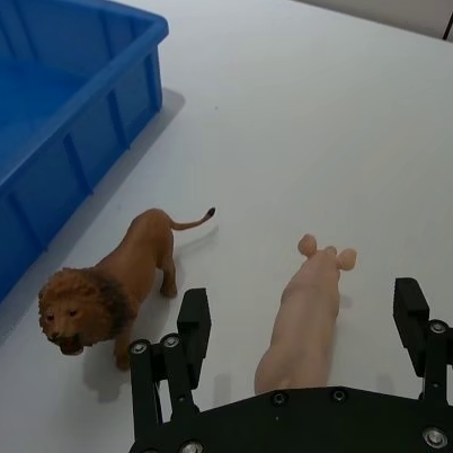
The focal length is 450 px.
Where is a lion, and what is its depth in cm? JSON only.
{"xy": [110, 283], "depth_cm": 18.7}
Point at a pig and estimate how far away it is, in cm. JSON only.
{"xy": [309, 318], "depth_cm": 21.4}
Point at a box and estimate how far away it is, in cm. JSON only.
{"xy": [99, 10], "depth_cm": 32.3}
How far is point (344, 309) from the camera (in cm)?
25.8
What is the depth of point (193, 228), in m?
0.286
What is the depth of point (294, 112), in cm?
38.0
